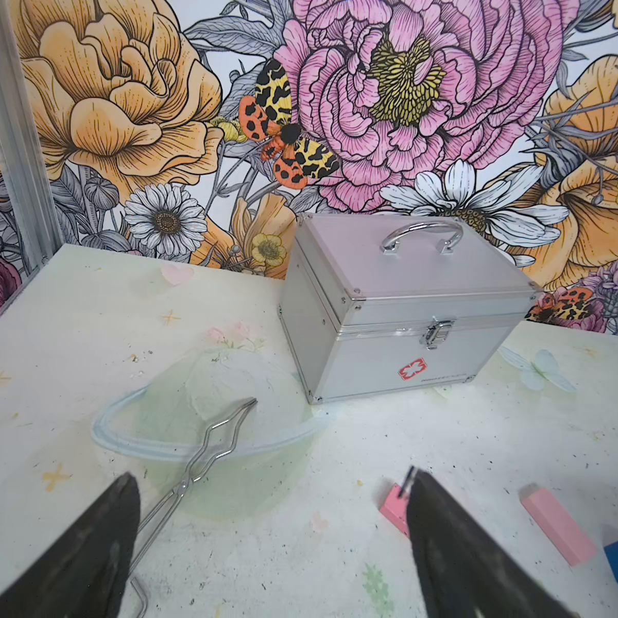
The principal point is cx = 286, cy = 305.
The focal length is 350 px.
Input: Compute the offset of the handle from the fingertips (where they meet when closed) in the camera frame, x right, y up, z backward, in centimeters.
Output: (17.9, 12.8, -30.7)
